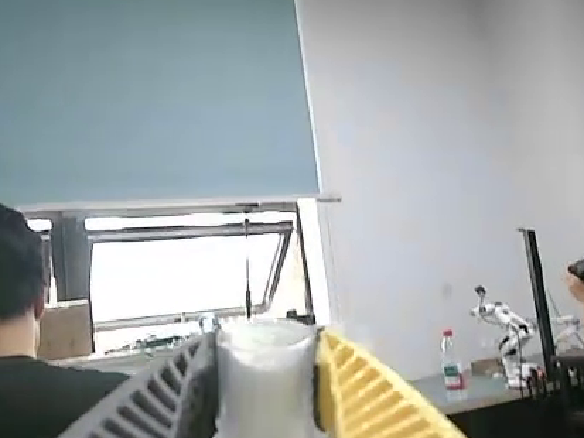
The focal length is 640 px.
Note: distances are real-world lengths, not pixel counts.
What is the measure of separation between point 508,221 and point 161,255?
1.534 m

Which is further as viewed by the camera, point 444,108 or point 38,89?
point 444,108

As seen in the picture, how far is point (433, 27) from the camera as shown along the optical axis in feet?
9.478

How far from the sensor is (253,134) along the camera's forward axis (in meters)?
2.348

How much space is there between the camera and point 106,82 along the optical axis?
7.017 feet

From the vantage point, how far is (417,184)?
8.681ft

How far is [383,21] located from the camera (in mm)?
2774

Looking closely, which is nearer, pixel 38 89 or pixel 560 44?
pixel 38 89

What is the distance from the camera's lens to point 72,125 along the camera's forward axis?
2.062 metres

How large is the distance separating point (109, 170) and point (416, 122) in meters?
1.317

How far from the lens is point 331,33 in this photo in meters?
2.632

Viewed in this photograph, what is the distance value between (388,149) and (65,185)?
1280 millimetres

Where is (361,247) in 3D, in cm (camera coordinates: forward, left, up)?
(245.9, -26.6, -11.1)

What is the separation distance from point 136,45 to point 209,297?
0.917 metres

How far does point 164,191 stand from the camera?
2.155 m

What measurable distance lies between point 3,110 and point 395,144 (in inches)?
58.44

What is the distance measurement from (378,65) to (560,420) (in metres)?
1.534

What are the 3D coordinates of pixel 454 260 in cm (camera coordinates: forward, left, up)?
(263.9, -66.6, -17.0)

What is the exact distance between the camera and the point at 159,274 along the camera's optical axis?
2.161 metres

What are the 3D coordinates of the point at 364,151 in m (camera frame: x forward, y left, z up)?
(2.562, -0.289, 0.270)
